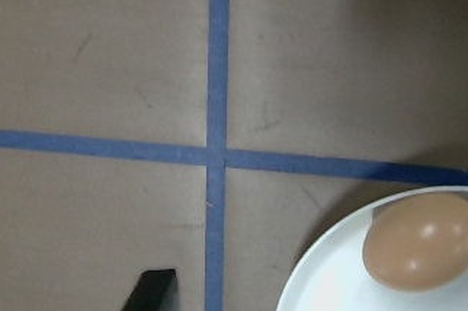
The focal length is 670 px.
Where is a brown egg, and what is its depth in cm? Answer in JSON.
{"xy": [422, 243], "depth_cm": 29.7}
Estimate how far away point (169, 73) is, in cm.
33.0
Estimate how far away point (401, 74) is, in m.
0.318
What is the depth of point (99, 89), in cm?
33.6
